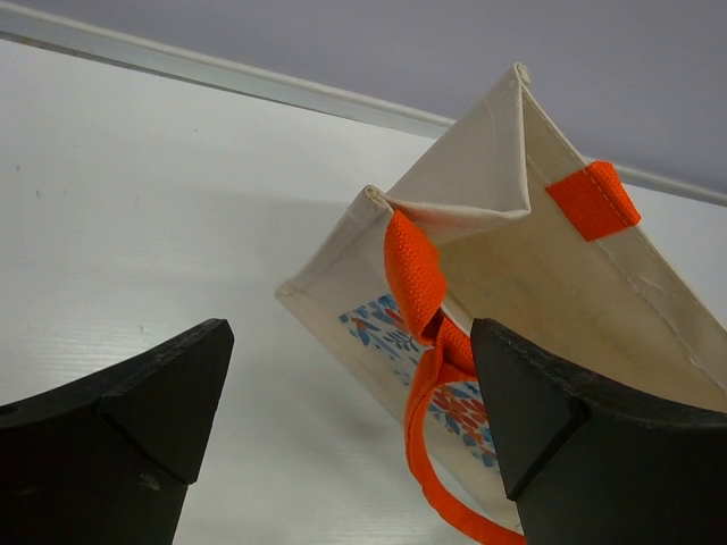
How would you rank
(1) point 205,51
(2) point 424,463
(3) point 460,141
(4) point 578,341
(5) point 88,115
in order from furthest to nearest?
(1) point 205,51, (5) point 88,115, (4) point 578,341, (2) point 424,463, (3) point 460,141

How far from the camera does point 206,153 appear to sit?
1.360 ft

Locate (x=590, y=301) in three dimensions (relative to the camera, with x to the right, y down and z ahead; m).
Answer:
(0.138, 0.014, 0.273)

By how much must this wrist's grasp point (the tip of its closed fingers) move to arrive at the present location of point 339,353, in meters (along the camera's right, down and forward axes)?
(-0.020, 0.053, 0.264)

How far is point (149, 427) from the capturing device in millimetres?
96

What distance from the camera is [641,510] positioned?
6.3 cm

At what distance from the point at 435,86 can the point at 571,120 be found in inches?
6.74

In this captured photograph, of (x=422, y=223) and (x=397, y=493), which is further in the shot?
(x=397, y=493)

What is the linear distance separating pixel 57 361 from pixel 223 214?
0.18m

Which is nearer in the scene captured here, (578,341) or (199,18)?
(578,341)

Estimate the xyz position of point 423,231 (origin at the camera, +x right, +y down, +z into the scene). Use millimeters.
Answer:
(25, -22, 201)

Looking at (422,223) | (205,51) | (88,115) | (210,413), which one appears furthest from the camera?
(205,51)

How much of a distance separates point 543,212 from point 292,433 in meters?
0.28

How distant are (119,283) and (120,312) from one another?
25 mm

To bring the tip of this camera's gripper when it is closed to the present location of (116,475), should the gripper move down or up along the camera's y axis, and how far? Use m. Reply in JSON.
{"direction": "down", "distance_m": 0.021}

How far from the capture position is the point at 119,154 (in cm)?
39.1

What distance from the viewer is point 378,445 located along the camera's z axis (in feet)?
1.34

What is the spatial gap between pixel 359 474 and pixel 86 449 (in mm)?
357

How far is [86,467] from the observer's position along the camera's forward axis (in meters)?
0.07

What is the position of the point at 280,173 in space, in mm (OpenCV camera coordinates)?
(-85, -103, 433)

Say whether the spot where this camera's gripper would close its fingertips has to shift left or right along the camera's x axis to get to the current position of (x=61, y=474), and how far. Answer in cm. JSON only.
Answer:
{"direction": "left", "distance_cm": 4.2}

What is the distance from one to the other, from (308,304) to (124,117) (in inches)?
9.37

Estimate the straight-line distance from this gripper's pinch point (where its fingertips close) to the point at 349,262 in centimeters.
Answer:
11.8

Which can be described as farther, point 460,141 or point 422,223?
point 460,141

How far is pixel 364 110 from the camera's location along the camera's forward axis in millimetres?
489

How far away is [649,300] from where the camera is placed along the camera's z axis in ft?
0.79

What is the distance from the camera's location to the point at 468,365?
7.19 inches
